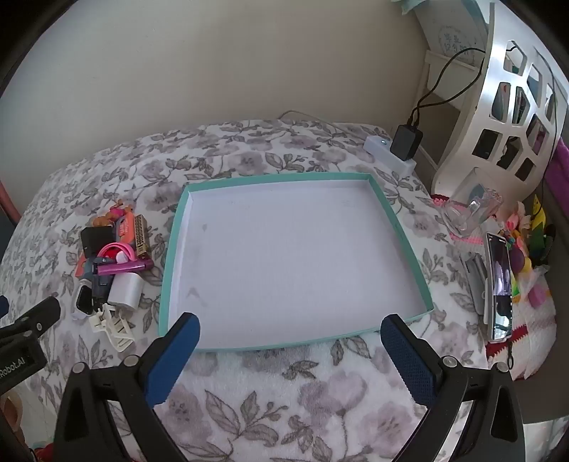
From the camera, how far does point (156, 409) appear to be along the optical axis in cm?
15.8

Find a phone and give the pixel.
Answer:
(500, 284)

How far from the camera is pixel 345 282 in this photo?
9.93 inches

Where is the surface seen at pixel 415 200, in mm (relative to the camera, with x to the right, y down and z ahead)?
(233, -91, 345)

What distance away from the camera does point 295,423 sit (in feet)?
0.54

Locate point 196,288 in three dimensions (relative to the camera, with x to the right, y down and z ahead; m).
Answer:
(-0.110, 0.045, 0.242)

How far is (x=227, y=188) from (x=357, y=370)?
0.30 meters

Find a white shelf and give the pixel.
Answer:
[498, 107]

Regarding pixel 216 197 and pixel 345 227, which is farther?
pixel 216 197

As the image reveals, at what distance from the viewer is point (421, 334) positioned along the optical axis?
217mm

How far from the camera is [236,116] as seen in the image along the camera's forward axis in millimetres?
509

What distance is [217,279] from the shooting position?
0.25m

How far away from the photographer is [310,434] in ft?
0.52

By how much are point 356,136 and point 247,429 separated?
58.1 centimetres

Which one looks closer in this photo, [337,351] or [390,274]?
[337,351]

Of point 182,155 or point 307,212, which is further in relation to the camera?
point 182,155

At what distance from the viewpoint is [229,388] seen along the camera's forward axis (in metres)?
0.18

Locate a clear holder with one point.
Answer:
(473, 211)

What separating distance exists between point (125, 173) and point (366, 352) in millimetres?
563

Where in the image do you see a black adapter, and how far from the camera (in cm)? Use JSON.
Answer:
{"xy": [405, 142], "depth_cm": 33.7}

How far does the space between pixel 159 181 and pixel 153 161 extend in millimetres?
89
